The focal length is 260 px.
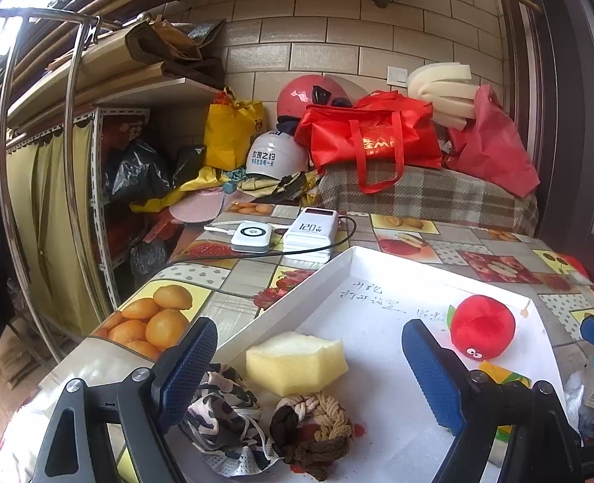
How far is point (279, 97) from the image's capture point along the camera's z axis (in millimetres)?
785

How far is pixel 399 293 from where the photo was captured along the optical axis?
0.295 meters

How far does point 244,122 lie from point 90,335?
761mm

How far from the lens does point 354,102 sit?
0.785 m

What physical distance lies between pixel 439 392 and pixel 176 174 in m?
0.889

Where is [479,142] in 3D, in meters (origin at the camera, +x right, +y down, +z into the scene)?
(0.520, -0.298, 0.586)

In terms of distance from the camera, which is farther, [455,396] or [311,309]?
[311,309]

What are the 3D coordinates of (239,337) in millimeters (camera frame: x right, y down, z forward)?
(-40, 66, 171)

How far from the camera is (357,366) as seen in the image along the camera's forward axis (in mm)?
193

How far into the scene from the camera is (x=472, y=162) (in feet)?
2.084

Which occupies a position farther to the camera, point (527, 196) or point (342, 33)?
point (342, 33)

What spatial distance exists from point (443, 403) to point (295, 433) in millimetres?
98

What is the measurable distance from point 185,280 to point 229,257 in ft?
0.262

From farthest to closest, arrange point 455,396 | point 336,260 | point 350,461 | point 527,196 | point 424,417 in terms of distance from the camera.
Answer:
point 527,196 → point 336,260 → point 424,417 → point 350,461 → point 455,396

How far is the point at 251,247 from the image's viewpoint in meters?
0.380

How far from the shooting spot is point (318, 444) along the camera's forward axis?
11.1 cm

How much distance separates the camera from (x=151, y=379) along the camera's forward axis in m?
0.066

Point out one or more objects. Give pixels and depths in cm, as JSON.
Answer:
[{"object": "yellow sponge", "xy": [295, 366], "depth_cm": 13.9}]
